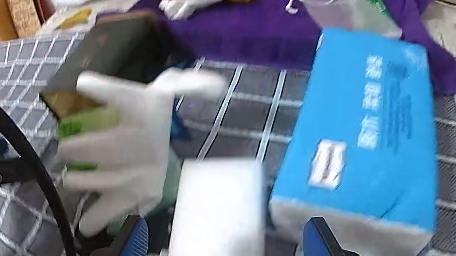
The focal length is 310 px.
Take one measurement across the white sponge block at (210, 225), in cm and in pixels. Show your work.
Real span ≈ 5.2 cm
Opposite edges: (172, 223), (265, 230)
Span in the image = √((265 − 172)² + (230 − 223)²) = 93 px
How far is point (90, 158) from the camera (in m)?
0.199
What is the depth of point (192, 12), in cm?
35.8
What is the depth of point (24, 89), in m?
0.358
